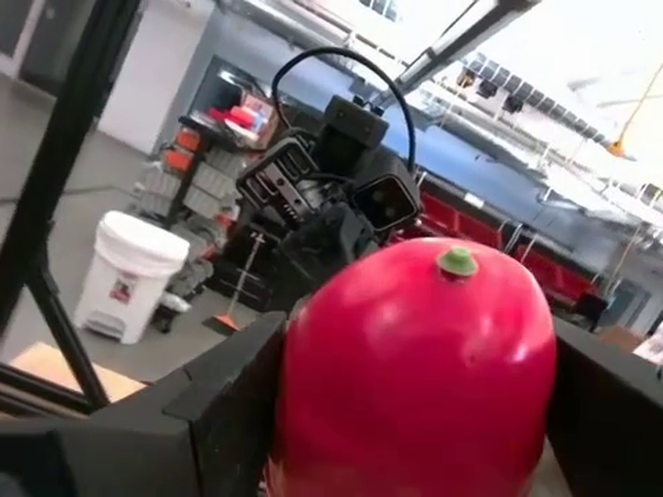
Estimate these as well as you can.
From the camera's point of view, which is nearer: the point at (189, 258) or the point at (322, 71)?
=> the point at (189, 258)
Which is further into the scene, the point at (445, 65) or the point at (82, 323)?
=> the point at (445, 65)
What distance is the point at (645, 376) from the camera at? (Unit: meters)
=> approximately 0.07 m
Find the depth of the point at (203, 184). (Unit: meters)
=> approximately 2.63 m
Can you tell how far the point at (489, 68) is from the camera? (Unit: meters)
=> approximately 4.08 m
